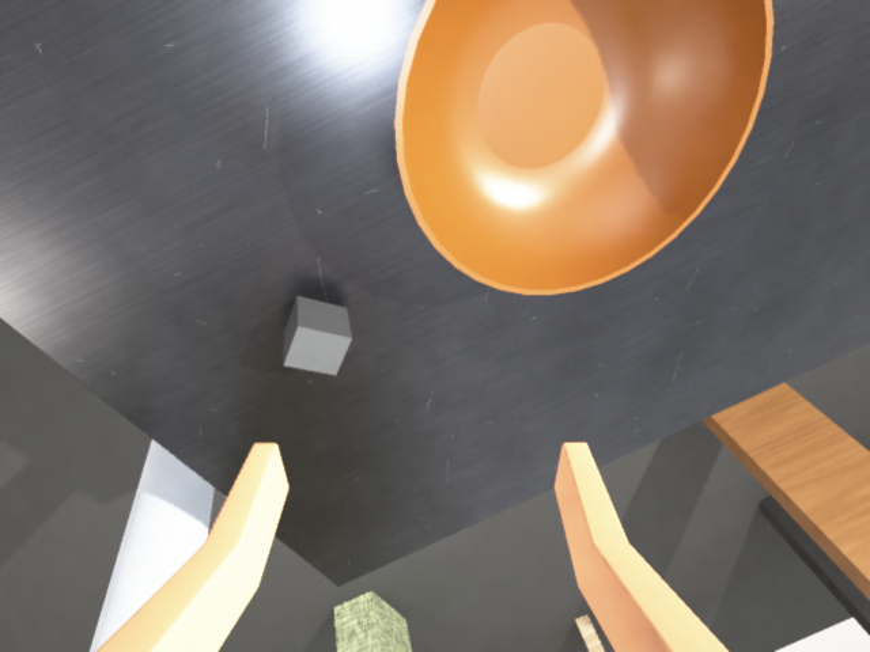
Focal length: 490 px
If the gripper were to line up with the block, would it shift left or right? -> left
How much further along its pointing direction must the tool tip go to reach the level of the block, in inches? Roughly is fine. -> 5
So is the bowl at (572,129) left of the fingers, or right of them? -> right
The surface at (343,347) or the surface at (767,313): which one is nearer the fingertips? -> surface at (343,347)
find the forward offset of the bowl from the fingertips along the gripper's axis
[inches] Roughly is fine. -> 8
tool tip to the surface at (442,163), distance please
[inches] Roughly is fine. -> 7
